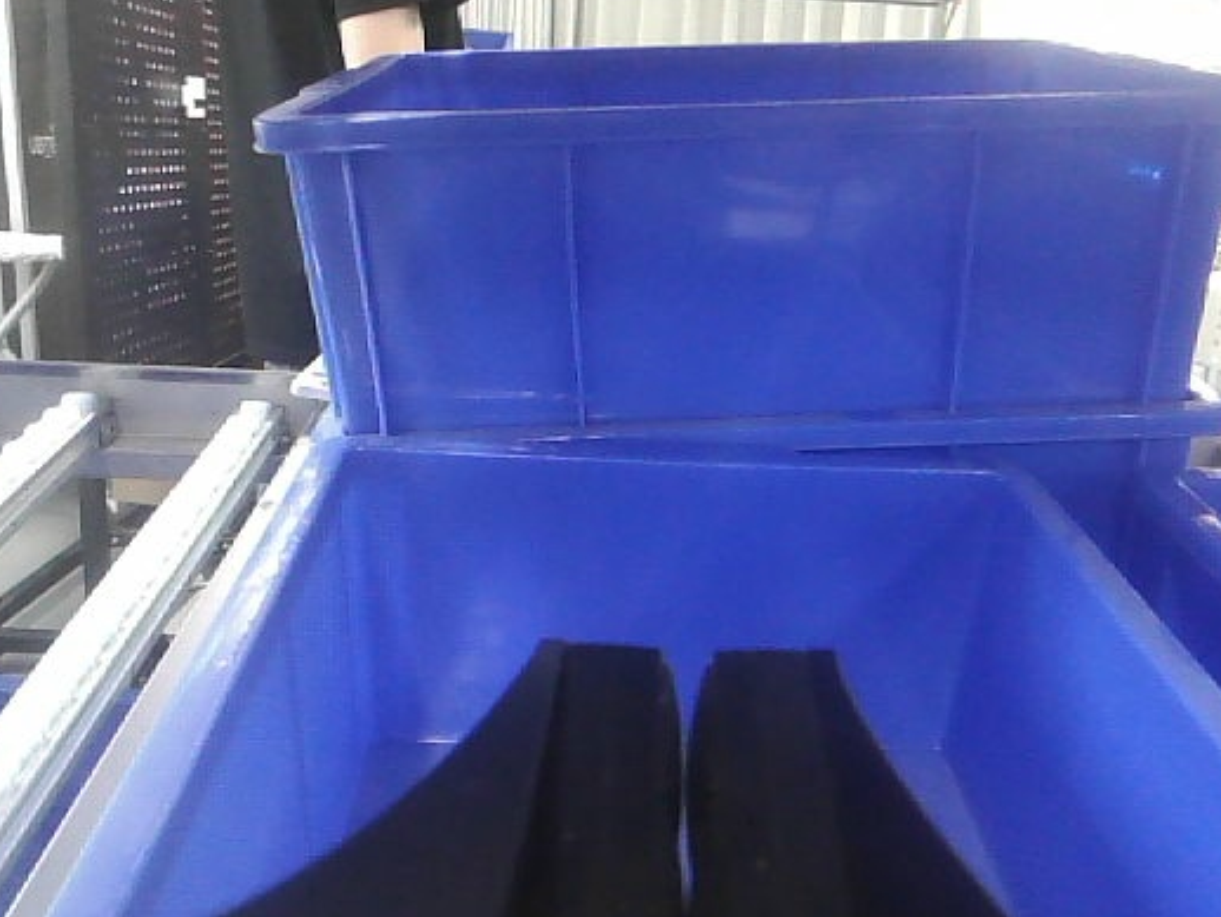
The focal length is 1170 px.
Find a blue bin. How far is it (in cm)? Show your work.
Location: (578, 239)
Endpoints: (306, 247), (1220, 218)
Apparent size = √((1220 - 306)² + (247 - 218)²) = 914 px
True size ≈ 42.7 cm
Distance from the camera = focal length · true size / apparent size = 1170 · 42.7 / 914 = 54.7 cm
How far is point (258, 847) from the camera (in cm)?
40.1
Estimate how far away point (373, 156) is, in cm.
52.2
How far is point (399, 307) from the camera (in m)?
0.555
